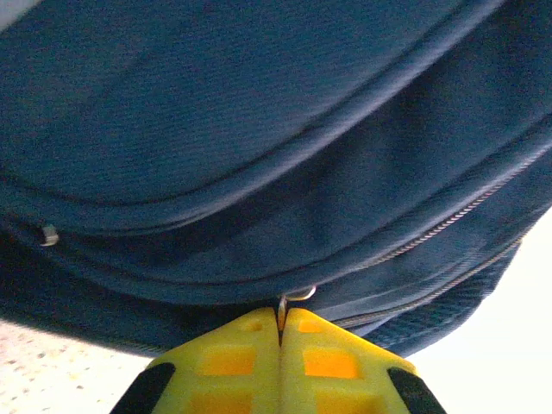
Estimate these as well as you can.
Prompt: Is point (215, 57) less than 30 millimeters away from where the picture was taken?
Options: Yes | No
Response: No

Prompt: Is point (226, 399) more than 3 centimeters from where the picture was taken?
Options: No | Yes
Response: Yes

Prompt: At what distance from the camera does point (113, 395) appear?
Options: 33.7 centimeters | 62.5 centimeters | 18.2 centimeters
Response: 18.2 centimeters

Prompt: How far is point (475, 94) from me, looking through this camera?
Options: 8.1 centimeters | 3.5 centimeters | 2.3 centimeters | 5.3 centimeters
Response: 8.1 centimeters

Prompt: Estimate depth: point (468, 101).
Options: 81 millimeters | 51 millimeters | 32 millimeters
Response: 81 millimeters

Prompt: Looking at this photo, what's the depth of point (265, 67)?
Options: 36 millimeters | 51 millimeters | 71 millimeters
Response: 71 millimeters

